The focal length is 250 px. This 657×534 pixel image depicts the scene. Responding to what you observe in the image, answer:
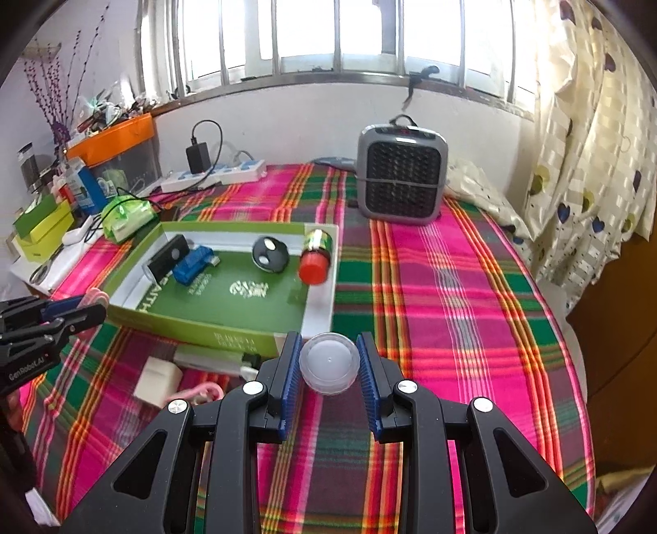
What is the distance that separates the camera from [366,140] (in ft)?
0.907

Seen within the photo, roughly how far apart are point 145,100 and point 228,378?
28.54 inches

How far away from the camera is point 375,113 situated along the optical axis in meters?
0.462

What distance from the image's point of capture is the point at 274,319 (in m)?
0.220

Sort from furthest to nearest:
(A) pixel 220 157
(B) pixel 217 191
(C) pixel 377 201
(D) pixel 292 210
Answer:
(A) pixel 220 157 → (B) pixel 217 191 → (D) pixel 292 210 → (C) pixel 377 201

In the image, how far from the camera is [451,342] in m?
0.197

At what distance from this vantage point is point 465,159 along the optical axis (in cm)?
45.1

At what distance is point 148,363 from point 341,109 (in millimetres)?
563

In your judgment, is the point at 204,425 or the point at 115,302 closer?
the point at 204,425

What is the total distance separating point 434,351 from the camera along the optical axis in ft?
0.631

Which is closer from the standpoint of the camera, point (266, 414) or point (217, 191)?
point (266, 414)

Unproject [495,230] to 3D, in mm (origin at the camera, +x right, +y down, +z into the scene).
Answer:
(270, -72, 334)

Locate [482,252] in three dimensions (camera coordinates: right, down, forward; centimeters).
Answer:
(20.8, -3.2, 29.1)

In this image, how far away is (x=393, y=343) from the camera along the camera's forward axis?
200 millimetres

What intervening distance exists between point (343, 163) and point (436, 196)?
26.3 centimetres

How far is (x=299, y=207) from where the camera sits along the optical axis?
372 mm

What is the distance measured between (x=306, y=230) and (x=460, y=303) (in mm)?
182

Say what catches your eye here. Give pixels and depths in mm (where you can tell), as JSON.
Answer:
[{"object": "grey heater", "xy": [400, 179], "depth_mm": 291}, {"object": "round clear plastic lid", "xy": [329, 364]}]
